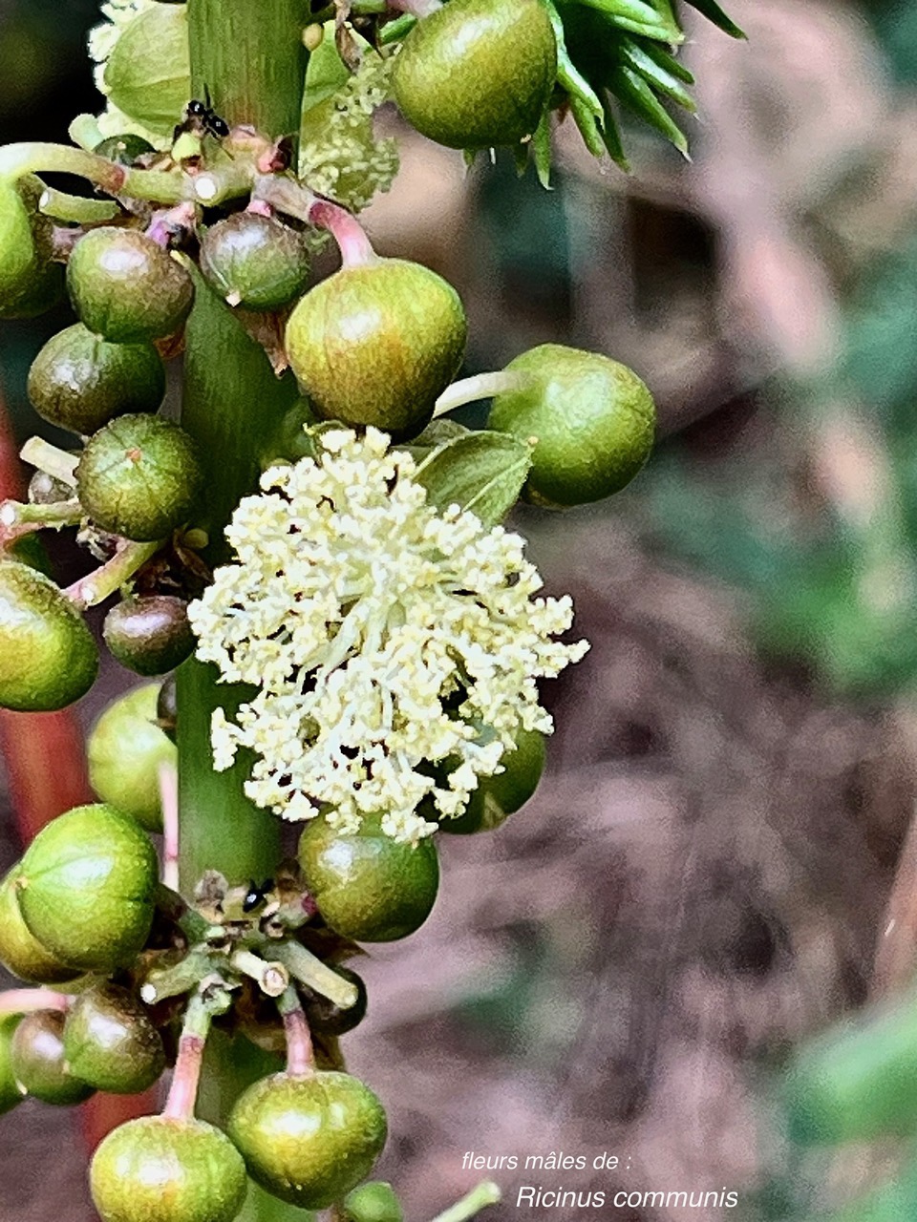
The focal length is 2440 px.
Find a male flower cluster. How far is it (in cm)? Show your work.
Pixel: (373, 642)
Edges: (322, 436), (428, 832)
Apparent size = √((428 − 322)² + (832 − 436)²) = 410 px
Actual size ≈ 1.9 cm
Depth = focal length × actual size ÷ apparent size = 2440 × 1.9 ÷ 410 = 11.3 cm
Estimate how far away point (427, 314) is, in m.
0.11
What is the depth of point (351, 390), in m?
0.11
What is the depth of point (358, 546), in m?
0.12
